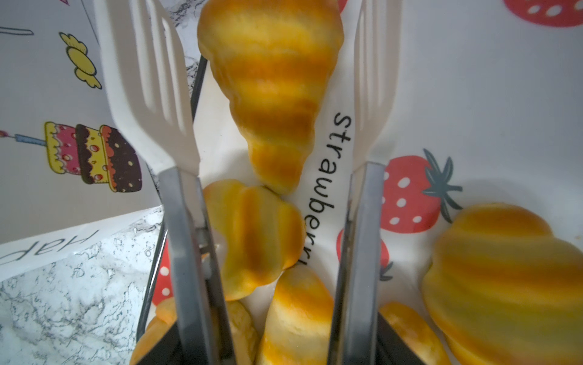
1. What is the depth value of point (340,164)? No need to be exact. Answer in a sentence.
Point (340,164) sits 138 millimetres from the camera.
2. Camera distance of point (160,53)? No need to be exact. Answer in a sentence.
Point (160,53) is at a depth of 70 millimetres.
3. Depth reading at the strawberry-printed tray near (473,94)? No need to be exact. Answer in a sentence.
Measured from the camera, the strawberry-printed tray near (473,94) is 120 millimetres away.
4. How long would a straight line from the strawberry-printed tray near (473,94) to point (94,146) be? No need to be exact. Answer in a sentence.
The segment joining the strawberry-printed tray near (473,94) and point (94,146) has a length of 243 millimetres.
